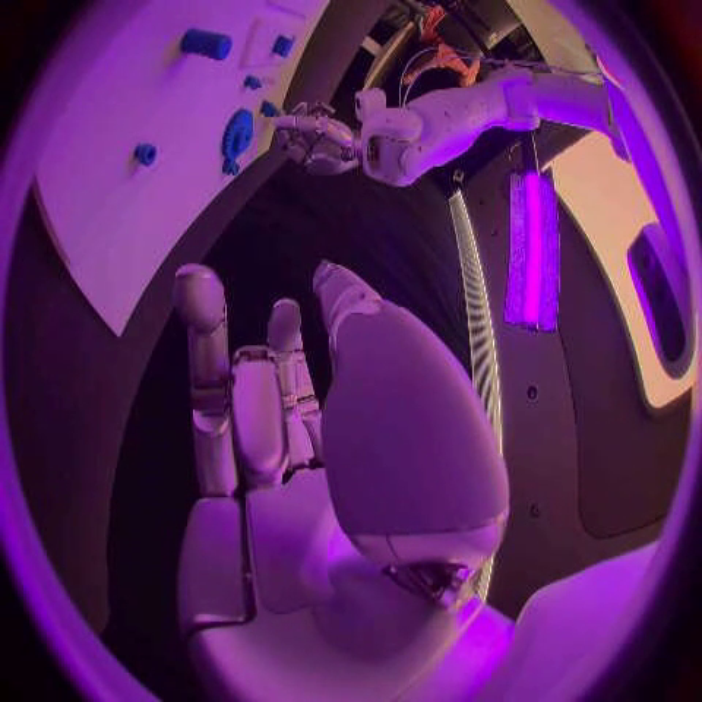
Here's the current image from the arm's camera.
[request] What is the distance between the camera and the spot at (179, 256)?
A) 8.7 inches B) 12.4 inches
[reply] A)
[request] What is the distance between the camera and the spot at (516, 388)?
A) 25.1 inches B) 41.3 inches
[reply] B)
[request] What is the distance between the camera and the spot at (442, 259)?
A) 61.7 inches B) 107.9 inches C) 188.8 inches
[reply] A)
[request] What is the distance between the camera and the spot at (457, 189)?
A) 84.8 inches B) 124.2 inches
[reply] A)
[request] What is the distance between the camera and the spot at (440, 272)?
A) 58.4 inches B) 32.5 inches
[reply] A)
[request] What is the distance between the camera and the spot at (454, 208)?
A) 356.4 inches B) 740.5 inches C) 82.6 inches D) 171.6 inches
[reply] C)
